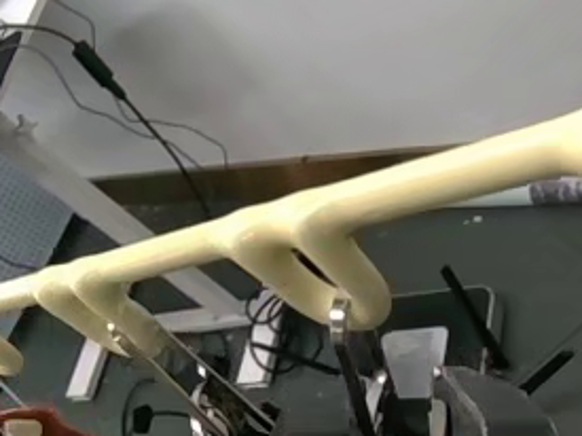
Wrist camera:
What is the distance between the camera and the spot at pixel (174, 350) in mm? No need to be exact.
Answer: 108mm
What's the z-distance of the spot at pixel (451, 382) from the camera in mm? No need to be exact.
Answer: 91mm
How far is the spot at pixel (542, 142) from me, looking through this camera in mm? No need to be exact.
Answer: 79mm
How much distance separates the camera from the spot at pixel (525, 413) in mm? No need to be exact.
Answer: 82mm
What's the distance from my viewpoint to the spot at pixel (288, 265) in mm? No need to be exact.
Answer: 94mm
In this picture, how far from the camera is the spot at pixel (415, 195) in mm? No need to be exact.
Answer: 87mm
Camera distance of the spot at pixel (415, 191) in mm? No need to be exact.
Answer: 86mm
